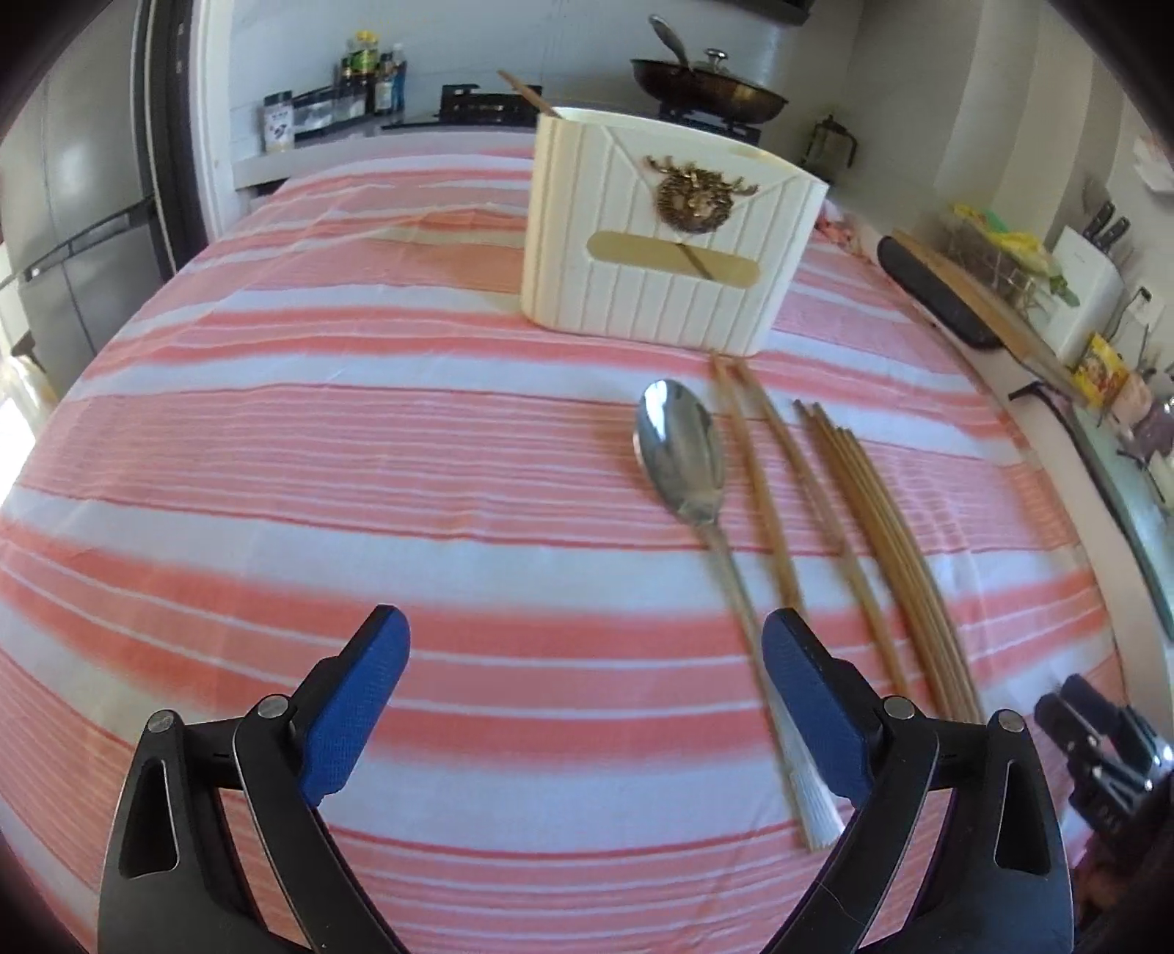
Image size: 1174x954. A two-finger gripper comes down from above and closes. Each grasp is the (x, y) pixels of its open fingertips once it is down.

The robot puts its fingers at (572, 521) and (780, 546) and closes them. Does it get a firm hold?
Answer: No

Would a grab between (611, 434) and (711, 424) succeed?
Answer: Yes

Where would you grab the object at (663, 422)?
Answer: [[577, 434], [762, 461]]

